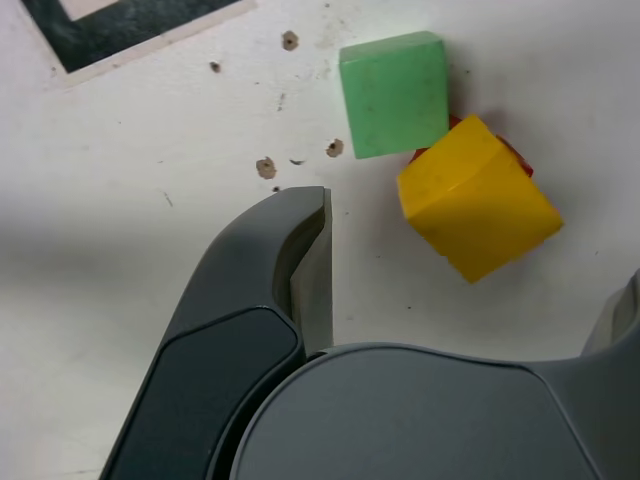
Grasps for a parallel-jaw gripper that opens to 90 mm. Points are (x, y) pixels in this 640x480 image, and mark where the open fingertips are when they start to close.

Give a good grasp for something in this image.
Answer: [[361, 208], [541, 111]]

